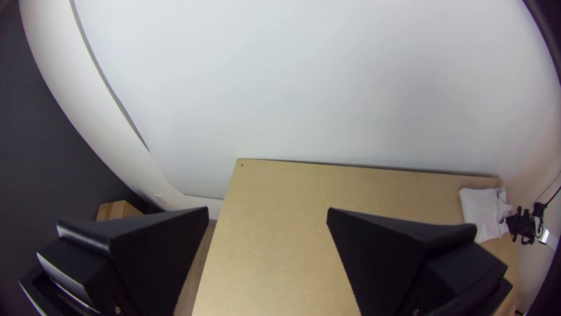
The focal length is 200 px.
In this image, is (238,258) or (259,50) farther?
(238,258)

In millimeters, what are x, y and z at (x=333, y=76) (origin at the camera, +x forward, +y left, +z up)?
(392, -142, 179)

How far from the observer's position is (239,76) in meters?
0.426

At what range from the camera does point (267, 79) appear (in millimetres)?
424

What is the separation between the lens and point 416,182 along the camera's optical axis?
0.527 m

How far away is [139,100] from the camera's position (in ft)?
1.689

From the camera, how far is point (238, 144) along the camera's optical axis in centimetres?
62.4

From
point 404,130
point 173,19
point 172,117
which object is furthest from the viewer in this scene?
point 172,117

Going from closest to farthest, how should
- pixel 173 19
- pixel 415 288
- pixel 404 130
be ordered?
pixel 415 288
pixel 173 19
pixel 404 130

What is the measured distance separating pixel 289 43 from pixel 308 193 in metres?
0.395

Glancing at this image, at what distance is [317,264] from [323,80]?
16.81 inches

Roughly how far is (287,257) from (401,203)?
36.7 cm

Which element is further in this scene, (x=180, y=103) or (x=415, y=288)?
(x=180, y=103)

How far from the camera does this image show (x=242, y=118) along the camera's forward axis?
0.531 m

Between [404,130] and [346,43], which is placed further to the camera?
[404,130]

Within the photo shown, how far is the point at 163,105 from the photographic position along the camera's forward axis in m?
0.525

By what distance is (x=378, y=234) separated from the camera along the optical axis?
6.0 centimetres

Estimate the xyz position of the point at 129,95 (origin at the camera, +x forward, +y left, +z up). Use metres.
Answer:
(0.500, 0.432, 0.203)

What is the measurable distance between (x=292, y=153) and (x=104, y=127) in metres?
0.788

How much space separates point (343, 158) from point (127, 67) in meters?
0.697

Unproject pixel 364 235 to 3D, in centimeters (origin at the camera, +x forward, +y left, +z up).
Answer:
(6.9, -3.8, -3.0)

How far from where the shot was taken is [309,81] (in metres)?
0.413

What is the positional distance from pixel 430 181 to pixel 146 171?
123.0 centimetres
